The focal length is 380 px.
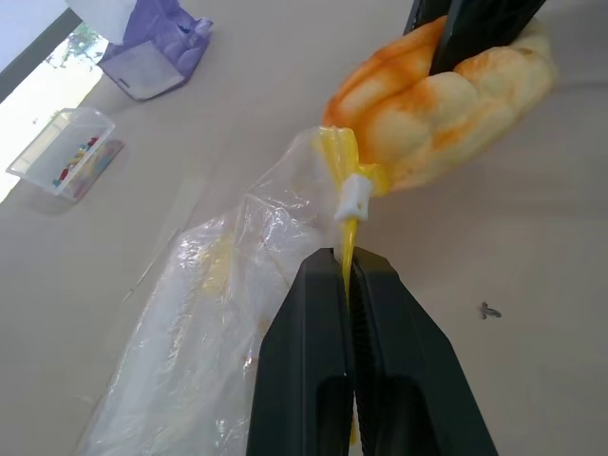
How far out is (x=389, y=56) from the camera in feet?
0.451

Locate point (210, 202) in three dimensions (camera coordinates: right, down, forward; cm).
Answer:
(-6.6, -2.0, 26.7)

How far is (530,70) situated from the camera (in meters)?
0.119

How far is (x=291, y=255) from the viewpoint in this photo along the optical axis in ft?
0.427

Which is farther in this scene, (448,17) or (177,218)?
(177,218)

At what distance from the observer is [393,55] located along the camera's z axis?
0.449 ft

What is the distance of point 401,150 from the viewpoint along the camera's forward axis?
0.404 feet

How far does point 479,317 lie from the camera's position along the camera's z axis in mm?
152

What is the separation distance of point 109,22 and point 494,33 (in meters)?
0.404

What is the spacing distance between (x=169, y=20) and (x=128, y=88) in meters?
0.094

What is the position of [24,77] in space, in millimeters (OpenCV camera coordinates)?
(-483, -267, 640)

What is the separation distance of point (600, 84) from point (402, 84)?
0.123 meters

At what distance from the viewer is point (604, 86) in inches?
7.01

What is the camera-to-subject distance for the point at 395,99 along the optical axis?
12.6 centimetres

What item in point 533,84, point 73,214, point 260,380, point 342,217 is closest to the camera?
point 260,380

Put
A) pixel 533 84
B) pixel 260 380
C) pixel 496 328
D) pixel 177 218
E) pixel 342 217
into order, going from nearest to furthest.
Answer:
1. pixel 260 380
2. pixel 342 217
3. pixel 533 84
4. pixel 496 328
5. pixel 177 218

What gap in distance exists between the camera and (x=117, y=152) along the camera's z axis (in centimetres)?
40.0

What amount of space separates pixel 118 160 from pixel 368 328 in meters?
0.397

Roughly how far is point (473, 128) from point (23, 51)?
2.612ft

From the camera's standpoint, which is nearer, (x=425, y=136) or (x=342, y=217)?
(x=342, y=217)

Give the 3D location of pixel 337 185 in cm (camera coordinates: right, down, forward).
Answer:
(1.0, -1.3, 11.0)

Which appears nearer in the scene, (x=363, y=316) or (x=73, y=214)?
(x=363, y=316)

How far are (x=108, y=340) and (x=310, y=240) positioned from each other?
18.1 centimetres
